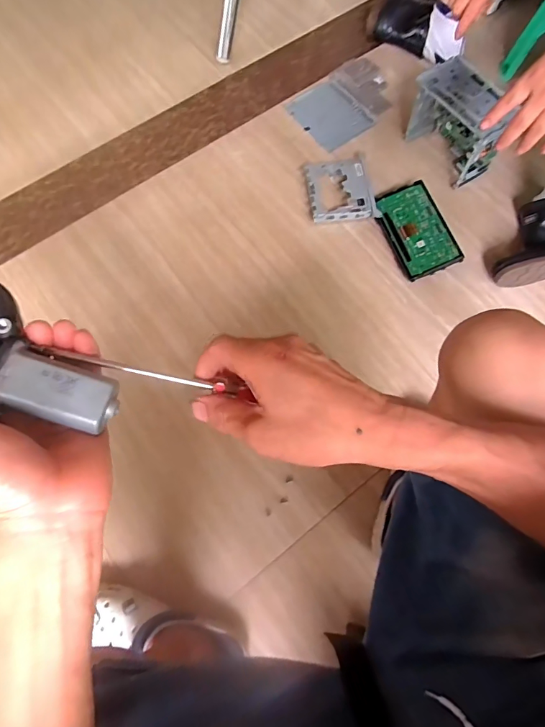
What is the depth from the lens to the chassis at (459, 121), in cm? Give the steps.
Edges: (417, 78), (494, 156)
Actual size across the line of sight: about 23.6 cm
Size in the image = sqrt((494 - 417)^2 + (156 - 78)^2) = 110 px
Focal length: about 420 px
Distance = focal length * actual size / size in the image = 420 * 23.6 / 110 = 90.1 cm
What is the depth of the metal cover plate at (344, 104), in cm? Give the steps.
Edges: (304, 130), (383, 76)
Actual size across the line of sight: about 23.4 cm
Size in the image = sqrt((383 - 304)^2 + (130 - 76)^2) = 96 px
Distance = focal length * actual size / size in the image = 420 * 23.4 / 96 = 102.4 cm
